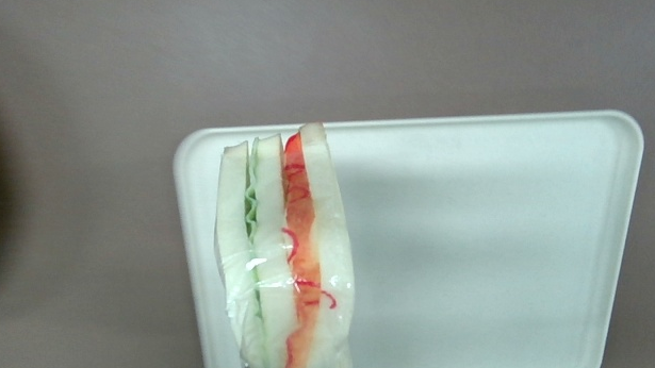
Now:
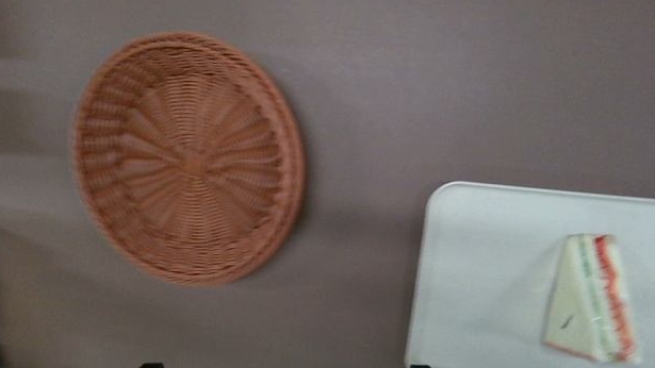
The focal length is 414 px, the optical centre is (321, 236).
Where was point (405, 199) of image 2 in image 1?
[150, 170]
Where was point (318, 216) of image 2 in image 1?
[37, 213]
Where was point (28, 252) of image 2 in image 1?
out of view
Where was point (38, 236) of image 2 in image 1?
out of view
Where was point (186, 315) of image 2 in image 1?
out of view
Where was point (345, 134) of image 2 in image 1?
[35, 85]
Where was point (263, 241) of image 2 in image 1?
out of view
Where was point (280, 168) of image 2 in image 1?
out of view
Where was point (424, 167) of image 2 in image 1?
[163, 119]
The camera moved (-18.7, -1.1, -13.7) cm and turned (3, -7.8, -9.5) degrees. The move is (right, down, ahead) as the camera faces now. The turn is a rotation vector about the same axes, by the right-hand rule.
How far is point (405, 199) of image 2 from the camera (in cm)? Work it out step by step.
Same point in image 1: (150, 170)
Lens distortion: small
Corrected for the turn = (150, 170) rotated by (-3, 7.8, 9.5) degrees = (224, 173)
Shift in x = 224 − 405 = -181 px
Pixels from centre = 224 − 321 = -97 px
Depth = (focal length × move right − pixels from centre × move ahead) ÷ shift = (414 × (-18.7) − (-97) × (-13.7)) ÷ (-181) = (-7741.8 − 1328.9) ÷ (-181) = -9070.7 ÷ (-181) = 50.1 cm
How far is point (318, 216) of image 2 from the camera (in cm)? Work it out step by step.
Same point in image 1: (37, 213)
Lens distortion: small
Corrected for the turn = (37, 213) rotated by (-3, 7.8, 9.5) degrees = (119, 197)
Shift in x = 119 − 318 = -199 px
Pixels from centre = 119 − 321 = -202 px
Depth = (focal length × move right − pixels from centre × move ahead) ÷ shift = (414 × (-18.7) − (-202) × (-13.7)) ÷ (-199) = (-7741.8 − 2767.4) ÷ (-199) = -10509.2 ÷ (-199) = 52.8 cm
